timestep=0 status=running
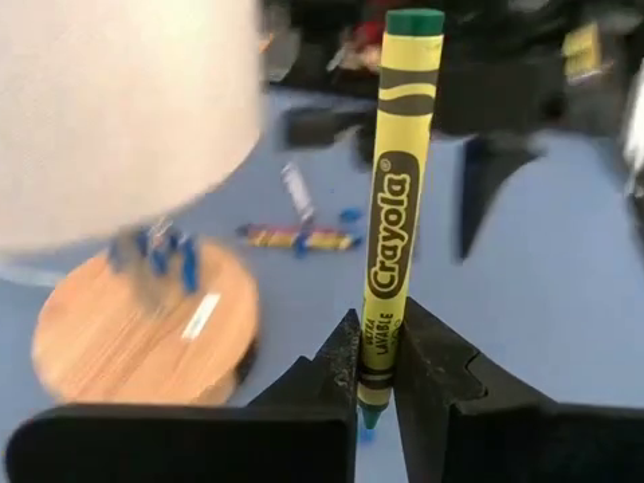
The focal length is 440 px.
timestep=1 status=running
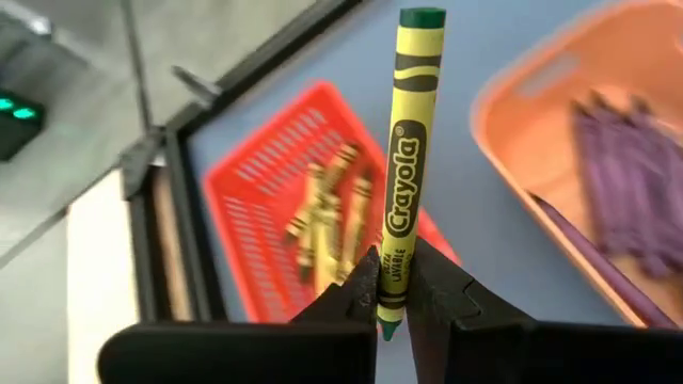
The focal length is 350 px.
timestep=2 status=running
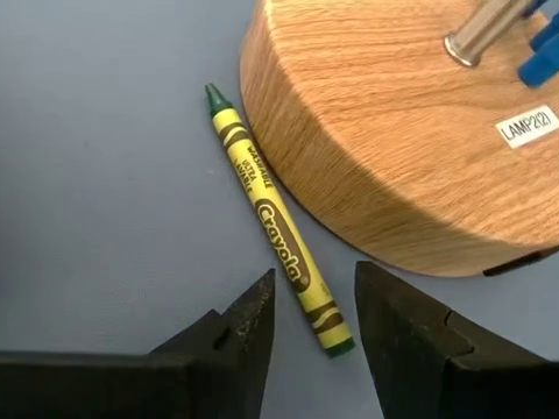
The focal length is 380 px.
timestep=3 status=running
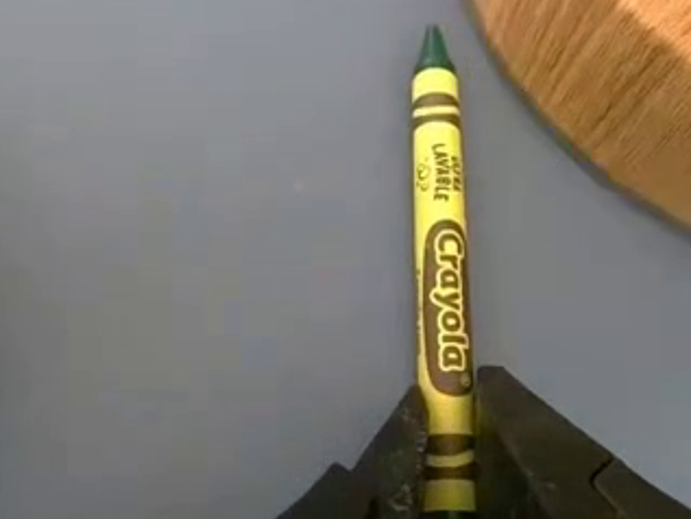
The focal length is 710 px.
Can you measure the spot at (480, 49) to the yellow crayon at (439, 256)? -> roughly 52 mm
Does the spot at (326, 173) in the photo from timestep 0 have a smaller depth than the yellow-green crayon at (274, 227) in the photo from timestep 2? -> no
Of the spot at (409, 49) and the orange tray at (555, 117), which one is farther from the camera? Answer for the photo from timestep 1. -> the orange tray at (555, 117)
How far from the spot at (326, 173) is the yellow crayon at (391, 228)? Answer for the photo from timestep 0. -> roughly 381 mm
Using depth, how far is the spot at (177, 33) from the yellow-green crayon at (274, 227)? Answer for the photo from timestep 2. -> roughly 79 mm
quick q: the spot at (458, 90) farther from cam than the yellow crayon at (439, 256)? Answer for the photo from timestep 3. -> yes
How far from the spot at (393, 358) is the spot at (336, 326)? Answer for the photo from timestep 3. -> roughly 10 mm
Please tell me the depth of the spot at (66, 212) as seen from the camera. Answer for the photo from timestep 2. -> roughly 96 mm
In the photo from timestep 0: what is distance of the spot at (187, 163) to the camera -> roughly 145 mm
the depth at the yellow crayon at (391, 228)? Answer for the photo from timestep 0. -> roughly 78 mm
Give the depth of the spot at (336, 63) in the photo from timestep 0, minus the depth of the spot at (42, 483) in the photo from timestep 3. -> 461 mm
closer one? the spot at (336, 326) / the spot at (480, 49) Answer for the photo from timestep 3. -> the spot at (336, 326)
